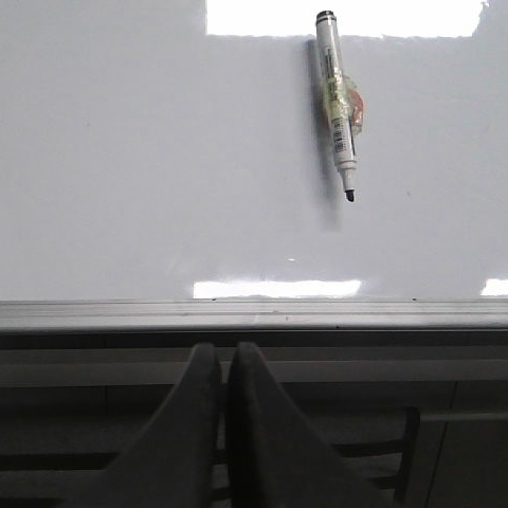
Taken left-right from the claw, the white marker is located 3.0 inches right.
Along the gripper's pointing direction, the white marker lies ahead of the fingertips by 10.1 inches.
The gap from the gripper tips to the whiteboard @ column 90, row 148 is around 10.3 inches.
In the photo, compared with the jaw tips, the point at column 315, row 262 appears higher.
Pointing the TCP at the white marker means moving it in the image up.
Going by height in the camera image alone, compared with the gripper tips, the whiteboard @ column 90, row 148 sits higher.
